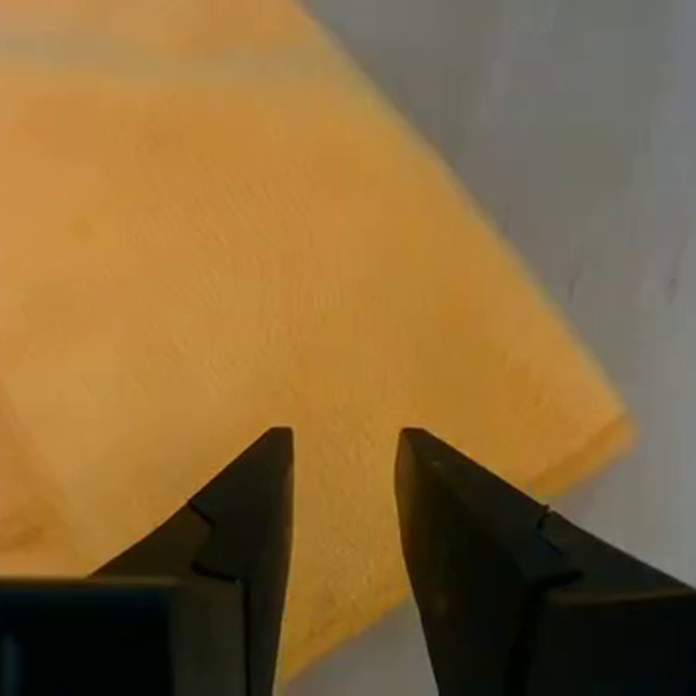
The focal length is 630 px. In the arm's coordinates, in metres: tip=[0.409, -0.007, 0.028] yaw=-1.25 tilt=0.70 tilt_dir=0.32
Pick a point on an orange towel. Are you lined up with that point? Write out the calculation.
Orange towel: pixel (80, 240)
Going straight down, the gripper lands at: (336, 485)
Offset right in the image ≈ -0.061 m
Offset up in the image ≈ 0.057 m
Image right, in the arm's axes = (cos(yaw), sin(yaw)) = (cos(-1.25), sin(-1.25)) = (0.315, -0.949)
Image up, in the arm's axes = (-sin(yaw), cos(yaw)) = (0.949, 0.315)
Move = offset right * image right + offset up * image up = -0.061 * (0.315, -0.949) + 0.057 * (0.949, 0.315) = (0.035, 0.076) m
New position = tip + move = (0.409, -0.007) + (0.035, 0.076) = (0.444, 0.069) m
Distance to move = sqrt(0.035^2 + 0.076^2) = 0.084 m
Lined up (within 0.02 m)? 0.084 >= 0.02, so no
